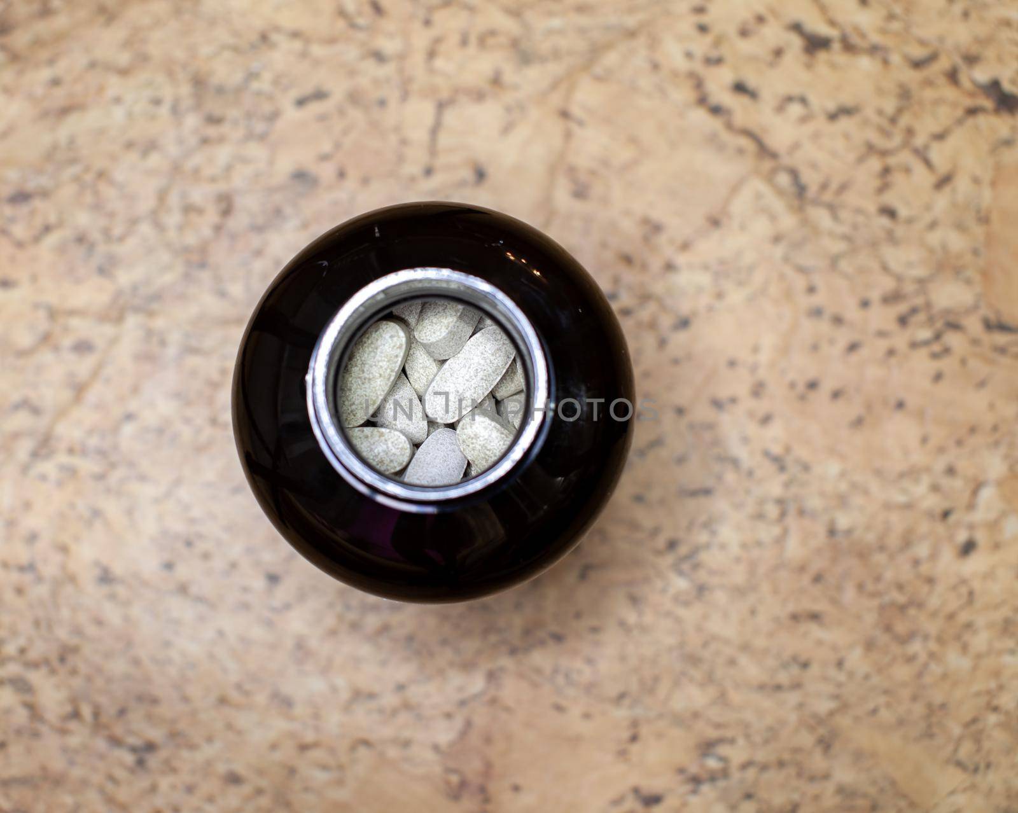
Grasp planning: width of the silver bottle rim at [361, 320]? -> Around 3.8 centimeters.
Does the dark glass bottle at [478, 507] have a width larger than 10 centimeters? Return a boolean. -> False
Give me the width of the bottle opening at [427, 387], please. -> Around 3.8 centimeters.
